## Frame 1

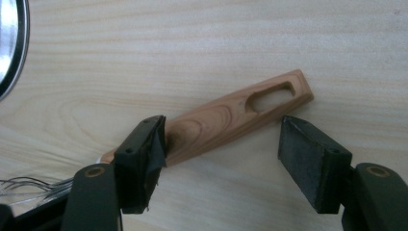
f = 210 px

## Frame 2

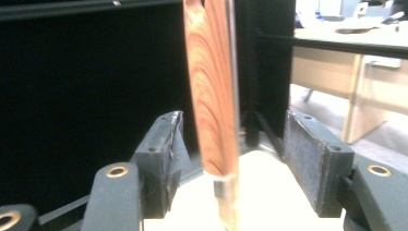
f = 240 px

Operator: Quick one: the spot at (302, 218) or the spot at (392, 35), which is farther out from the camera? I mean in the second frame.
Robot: spot at (392, 35)
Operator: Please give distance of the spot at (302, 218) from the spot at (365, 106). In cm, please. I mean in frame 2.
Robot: 160.2
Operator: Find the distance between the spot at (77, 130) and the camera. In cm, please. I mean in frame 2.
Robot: 107.9
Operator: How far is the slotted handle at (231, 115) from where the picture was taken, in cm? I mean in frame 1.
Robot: 11.6
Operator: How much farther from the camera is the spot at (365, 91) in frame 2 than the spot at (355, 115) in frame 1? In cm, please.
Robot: 143.5
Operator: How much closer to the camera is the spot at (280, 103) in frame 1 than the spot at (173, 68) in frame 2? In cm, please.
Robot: 110.2
